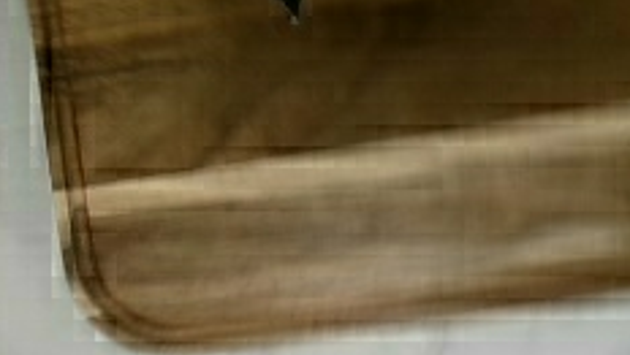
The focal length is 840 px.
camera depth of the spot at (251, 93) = 42 cm
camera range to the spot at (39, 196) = 43 cm
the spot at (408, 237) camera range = 42 cm
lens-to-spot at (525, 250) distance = 41 cm
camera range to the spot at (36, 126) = 44 cm
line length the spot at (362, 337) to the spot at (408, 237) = 6 cm
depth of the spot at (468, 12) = 42 cm
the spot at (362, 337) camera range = 42 cm
